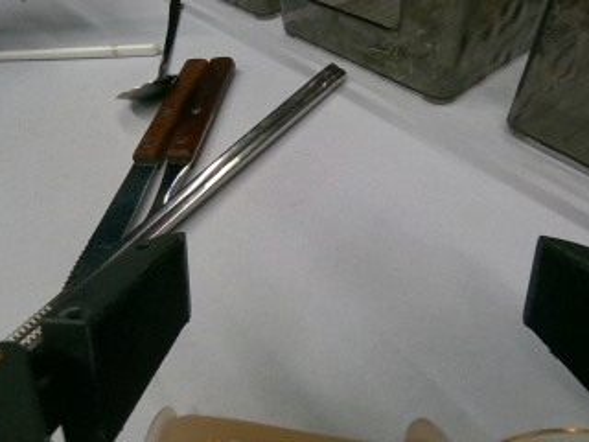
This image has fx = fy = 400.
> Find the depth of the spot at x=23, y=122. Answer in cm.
26.2 cm or so.
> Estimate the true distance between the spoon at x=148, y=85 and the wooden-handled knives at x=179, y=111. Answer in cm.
Around 3.8 cm, point to point.
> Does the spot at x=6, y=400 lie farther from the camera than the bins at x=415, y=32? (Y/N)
N.
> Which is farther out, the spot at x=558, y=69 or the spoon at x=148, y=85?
The spoon at x=148, y=85.
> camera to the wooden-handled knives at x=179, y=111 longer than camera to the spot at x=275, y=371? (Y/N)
Y.
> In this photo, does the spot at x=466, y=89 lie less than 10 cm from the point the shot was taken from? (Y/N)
N.
